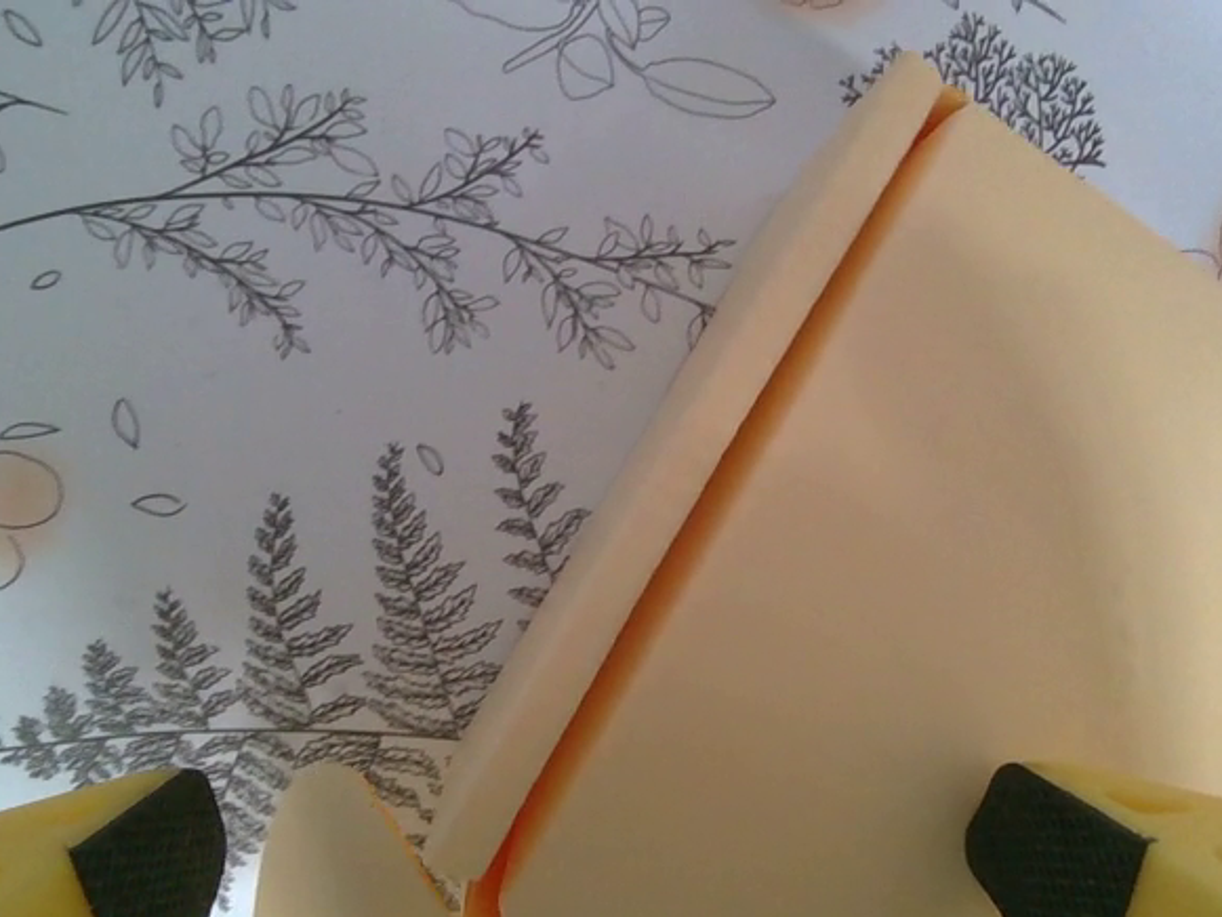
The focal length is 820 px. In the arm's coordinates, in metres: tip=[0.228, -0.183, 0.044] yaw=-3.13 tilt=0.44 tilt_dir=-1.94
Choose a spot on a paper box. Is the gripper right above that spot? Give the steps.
Paper box: at (966, 524)
Spot straight below the gripper: (596, 775)
Gap right in the picture: about 0.051 m
Gap up in the picture: about 0.030 m
Picture right, in the arm's axes = (cos(yaw), sin(yaw)) = (cos(-3.13), sin(-3.13)) = (-1.000, -0.012)
Picture up, in the arm's axes = (-sin(yaw), cos(yaw)) = (0.012, -1.000)
Move = gap right * picture right + gap up * picture up = 0.051 * (-1.000, -0.012) + 0.030 * (0.012, -1.000) = (-0.051, -0.031) m
New position = tip + move = (0.228, -0.183) + (-0.051, -0.031) = (0.177, -0.214) m
Length of the move = sqrt((-0.051)^2 + (-0.031)^2) = 0.060 m
Lined up (within 0.02 m)? 0.060 >= 0.02, so no
